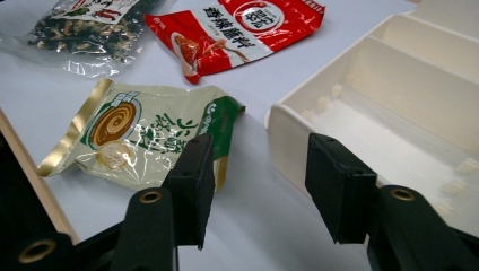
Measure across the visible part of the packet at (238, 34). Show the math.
Physical span ≈ 20.6 cm
Edges: (169, 49), (322, 18)
Span in pixels = √((322 - 169)² + (49 - 18)²) = 156 px
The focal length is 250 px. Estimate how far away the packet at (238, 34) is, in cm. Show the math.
Distance = focal length · physical span / span in pixels = 250 · 20.6 / 156 = 33.0 cm
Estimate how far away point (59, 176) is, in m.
0.227
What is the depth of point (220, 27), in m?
0.342
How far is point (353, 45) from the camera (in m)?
0.229
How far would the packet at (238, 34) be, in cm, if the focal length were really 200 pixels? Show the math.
Distance = focal length · physical span / span in pixels = 200 · 20.6 / 156 = 26.4 cm
